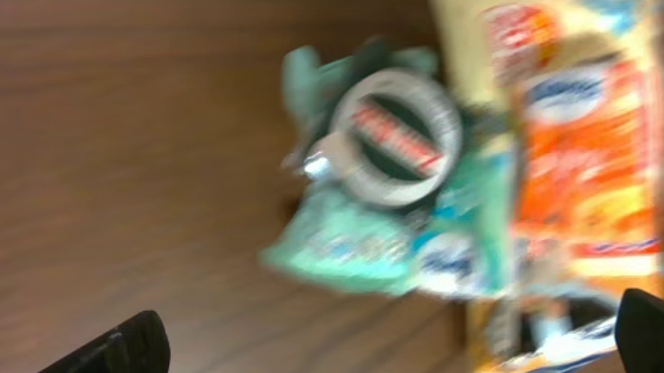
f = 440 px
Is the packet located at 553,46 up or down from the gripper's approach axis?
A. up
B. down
A.
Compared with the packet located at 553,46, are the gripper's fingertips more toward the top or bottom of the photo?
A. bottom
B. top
A.
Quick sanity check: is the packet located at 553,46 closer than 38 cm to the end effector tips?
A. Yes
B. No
A.
